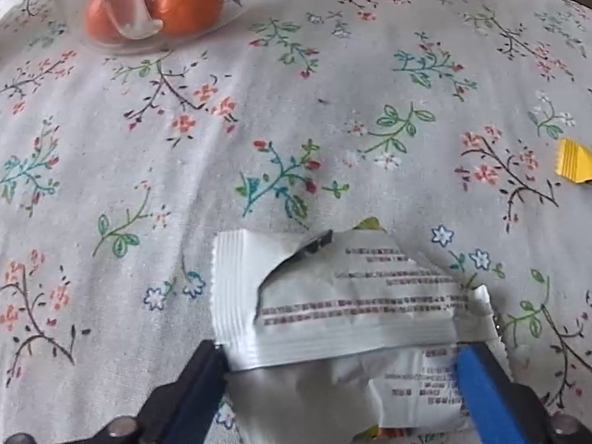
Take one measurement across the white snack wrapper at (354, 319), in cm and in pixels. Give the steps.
Physical size ~ 6.7 cm
Edges: (337, 233), (379, 436)
Size in the image = sqrt((379 - 337)**2 + (436 - 233)**2) = 207 px
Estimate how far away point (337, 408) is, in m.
0.11
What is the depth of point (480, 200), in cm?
16.0
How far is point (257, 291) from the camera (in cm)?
10.9
